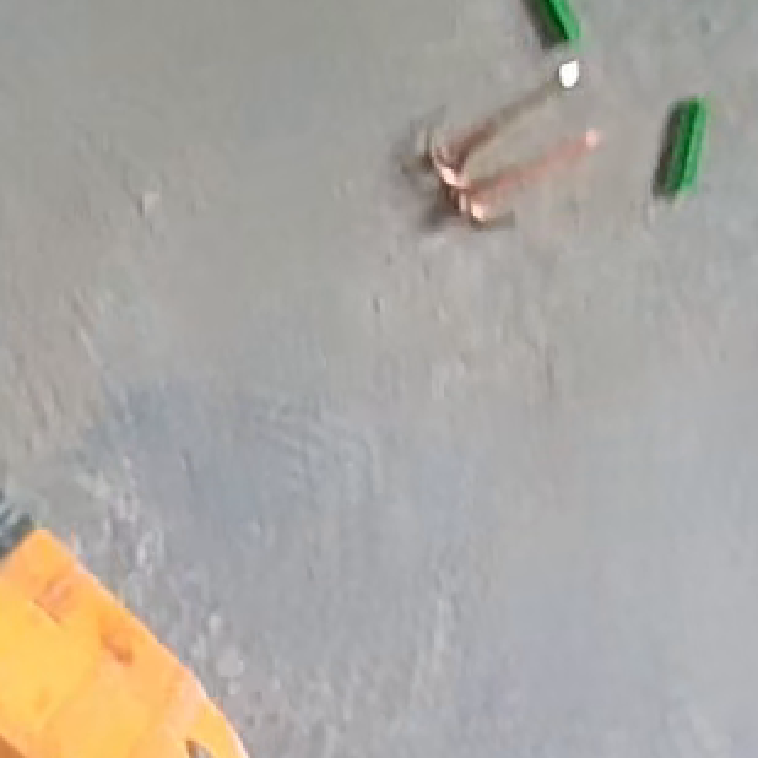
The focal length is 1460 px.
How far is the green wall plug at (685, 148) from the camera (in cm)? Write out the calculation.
Edges: (691, 97), (677, 197)
Actual size ~ 2.9 cm
Size in pixels = sqrt((691 - 677)**2 + (197 - 97)**2) = 101 px
Distance = focal length * actual size / size in pixels = 1460 * 2.9 / 101 = 41.9 cm
